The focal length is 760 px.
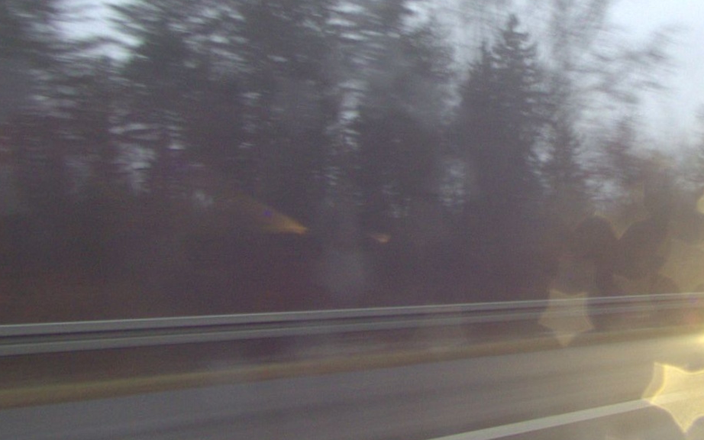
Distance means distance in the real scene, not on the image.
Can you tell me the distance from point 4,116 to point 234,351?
1074 inches

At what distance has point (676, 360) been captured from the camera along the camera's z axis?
10034mm

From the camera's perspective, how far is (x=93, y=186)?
35.1m

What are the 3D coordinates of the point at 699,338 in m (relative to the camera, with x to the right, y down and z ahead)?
(6.18, 2.04, 12.65)

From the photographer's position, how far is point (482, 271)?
58.4ft

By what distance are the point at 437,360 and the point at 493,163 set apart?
3034cm

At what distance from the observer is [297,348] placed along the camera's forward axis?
573 inches

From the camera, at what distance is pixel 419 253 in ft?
113

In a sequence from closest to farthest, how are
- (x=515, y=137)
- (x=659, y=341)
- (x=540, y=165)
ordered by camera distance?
(x=659, y=341)
(x=540, y=165)
(x=515, y=137)

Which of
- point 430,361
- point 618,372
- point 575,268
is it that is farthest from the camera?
point 575,268

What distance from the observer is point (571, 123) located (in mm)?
40238

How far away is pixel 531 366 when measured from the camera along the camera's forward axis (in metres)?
9.72

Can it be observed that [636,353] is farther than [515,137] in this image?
No

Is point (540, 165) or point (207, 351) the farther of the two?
point (540, 165)

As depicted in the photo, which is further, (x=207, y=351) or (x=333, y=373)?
(x=207, y=351)

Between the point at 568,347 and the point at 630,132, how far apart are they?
35.8 metres

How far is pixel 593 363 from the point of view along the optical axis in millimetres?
10291

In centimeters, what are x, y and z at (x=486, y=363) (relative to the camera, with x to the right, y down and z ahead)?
(187, 190, 1021)

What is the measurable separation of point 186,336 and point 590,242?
1458 cm

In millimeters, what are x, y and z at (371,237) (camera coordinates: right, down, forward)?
(935, 723, 31902)

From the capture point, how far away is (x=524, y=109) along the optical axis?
42.4 m

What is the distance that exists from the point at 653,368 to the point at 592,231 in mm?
13603

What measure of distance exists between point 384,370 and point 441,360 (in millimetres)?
1118
